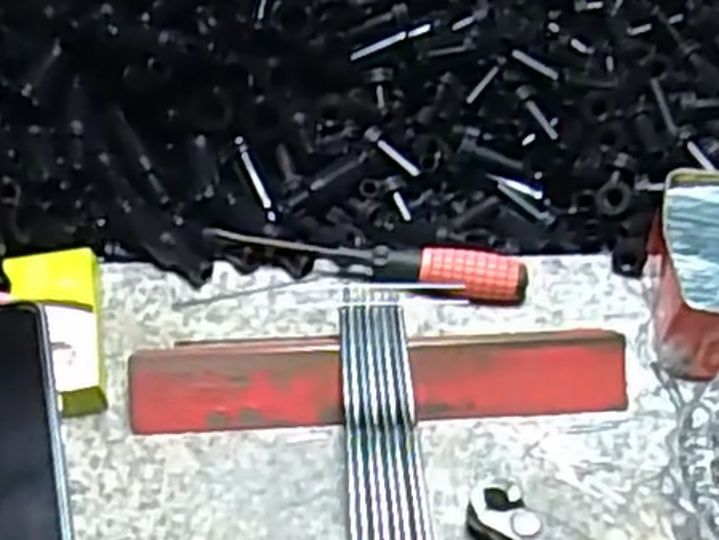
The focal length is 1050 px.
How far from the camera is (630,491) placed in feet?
1.520

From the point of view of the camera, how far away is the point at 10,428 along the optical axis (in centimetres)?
45.8

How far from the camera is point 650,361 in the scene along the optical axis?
1.702 ft

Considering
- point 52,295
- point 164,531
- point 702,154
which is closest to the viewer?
point 164,531

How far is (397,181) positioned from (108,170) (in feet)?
0.540

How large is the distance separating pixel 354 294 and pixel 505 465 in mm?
128

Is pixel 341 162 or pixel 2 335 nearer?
pixel 2 335

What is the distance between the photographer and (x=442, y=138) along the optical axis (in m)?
0.618

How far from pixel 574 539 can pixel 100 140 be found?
35.3cm

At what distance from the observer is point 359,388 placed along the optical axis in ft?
1.556

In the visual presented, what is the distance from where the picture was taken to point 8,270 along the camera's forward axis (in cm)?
52.7

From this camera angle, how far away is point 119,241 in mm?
568

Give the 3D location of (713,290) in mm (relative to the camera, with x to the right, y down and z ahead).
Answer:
(168, 10, 500)

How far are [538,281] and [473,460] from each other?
122mm

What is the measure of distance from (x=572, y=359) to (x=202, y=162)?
23.9 centimetres

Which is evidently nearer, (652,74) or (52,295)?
(52,295)

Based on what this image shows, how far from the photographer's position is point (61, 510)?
0.434 metres

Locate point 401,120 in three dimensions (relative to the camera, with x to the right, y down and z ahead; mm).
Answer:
(24, -86, 618)

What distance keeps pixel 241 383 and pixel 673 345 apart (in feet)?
0.678

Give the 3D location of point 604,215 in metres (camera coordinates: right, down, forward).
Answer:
(0.131, -0.029, 0.565)

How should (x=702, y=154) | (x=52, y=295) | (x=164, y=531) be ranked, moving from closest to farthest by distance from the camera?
1. (x=164, y=531)
2. (x=52, y=295)
3. (x=702, y=154)

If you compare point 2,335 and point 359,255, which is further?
point 359,255

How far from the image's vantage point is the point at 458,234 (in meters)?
0.556
